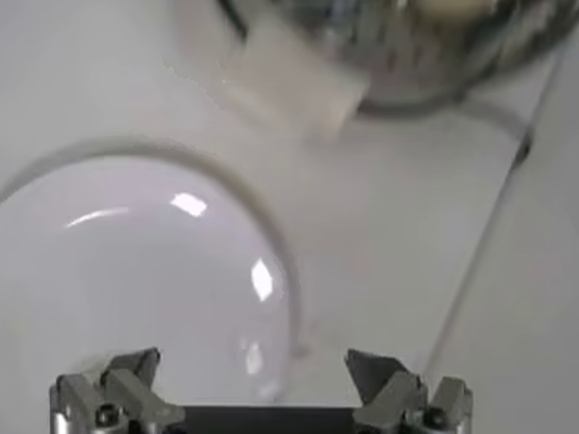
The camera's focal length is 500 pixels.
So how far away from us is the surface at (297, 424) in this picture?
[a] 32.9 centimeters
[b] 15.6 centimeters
b
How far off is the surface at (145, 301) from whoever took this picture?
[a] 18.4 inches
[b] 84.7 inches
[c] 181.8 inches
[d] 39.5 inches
a
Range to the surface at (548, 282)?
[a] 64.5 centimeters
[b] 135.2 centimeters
a
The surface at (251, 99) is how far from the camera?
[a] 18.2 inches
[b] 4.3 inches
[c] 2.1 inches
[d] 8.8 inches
a
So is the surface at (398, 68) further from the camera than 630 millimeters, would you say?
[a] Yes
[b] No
b
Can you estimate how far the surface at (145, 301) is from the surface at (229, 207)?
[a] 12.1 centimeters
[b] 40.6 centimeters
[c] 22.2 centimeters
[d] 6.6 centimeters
a
